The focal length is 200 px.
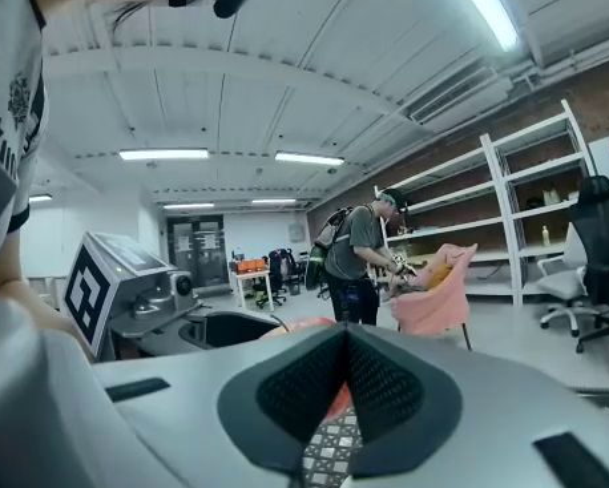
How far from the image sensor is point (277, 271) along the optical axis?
452.4cm

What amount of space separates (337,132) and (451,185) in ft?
6.339

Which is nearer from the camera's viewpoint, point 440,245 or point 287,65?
point 287,65

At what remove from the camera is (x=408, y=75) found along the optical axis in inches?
60.67

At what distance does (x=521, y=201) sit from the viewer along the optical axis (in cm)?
145.1

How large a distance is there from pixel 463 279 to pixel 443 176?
189.9 cm

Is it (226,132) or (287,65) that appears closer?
(287,65)

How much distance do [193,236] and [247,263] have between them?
7.988 ft

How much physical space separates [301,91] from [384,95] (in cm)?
102.7

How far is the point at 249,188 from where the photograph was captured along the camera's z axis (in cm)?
478.3

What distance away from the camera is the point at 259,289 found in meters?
4.193

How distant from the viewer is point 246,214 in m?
5.174

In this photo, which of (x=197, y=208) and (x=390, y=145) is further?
(x=197, y=208)

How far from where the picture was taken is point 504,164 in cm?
150.9

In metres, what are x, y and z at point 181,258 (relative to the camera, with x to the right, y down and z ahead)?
(-3.126, 0.409, 4.946)

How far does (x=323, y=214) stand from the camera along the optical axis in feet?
16.262

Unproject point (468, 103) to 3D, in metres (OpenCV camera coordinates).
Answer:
(1.870, -1.670, 1.508)
